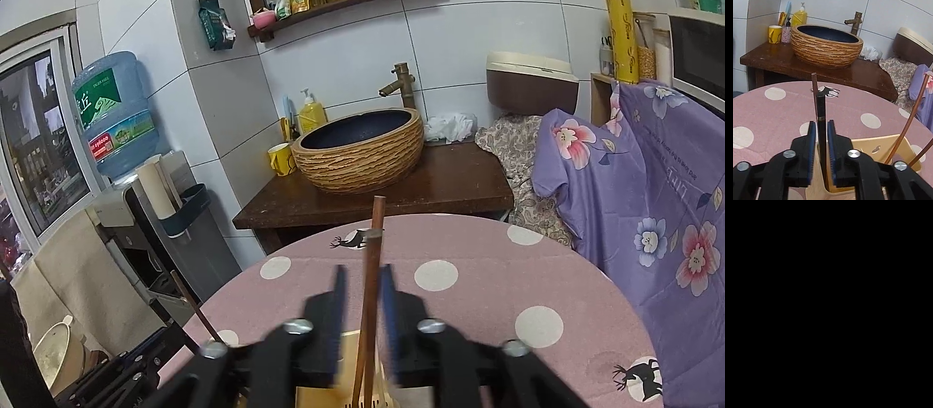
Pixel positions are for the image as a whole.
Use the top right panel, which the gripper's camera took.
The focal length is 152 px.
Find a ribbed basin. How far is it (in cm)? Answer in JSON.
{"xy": [826, 46], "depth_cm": 61.6}
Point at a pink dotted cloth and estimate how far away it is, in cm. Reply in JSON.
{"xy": [742, 135], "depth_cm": 31.5}
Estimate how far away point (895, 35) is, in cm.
93.5
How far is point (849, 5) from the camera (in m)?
0.887
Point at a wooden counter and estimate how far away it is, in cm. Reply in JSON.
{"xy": [777, 59], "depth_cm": 70.4}
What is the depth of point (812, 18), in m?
0.962
